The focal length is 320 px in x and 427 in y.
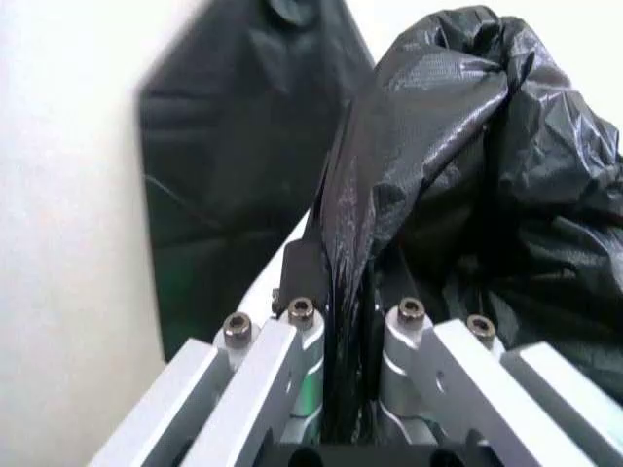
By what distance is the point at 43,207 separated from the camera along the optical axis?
32.2cm

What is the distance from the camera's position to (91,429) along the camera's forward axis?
16.44 inches

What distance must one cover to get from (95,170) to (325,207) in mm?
312

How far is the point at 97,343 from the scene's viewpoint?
385 millimetres

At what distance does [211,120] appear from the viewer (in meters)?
0.337

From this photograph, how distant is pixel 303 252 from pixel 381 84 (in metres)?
0.056

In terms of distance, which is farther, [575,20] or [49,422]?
[575,20]

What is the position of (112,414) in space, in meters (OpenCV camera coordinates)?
(-0.263, 0.181, 0.422)

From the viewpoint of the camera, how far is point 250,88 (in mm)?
340

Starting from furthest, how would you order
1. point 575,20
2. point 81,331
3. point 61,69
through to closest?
point 575,20, point 81,331, point 61,69

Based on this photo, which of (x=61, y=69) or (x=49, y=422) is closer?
(x=61, y=69)

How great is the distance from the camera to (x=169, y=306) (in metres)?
0.376

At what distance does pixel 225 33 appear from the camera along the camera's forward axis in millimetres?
318

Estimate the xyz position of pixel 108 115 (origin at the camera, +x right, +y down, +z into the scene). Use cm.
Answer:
(-20.3, -9.1, 31.9)

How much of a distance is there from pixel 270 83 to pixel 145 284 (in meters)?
0.236

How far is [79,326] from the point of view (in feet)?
1.219

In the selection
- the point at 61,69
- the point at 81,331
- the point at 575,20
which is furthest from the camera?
the point at 575,20

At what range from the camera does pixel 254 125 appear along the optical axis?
354mm

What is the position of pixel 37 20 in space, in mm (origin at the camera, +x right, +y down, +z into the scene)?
(-240, -142, 279)

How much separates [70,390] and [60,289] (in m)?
0.109

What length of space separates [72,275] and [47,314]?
4.5 centimetres

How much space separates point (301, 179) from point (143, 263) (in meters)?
0.204
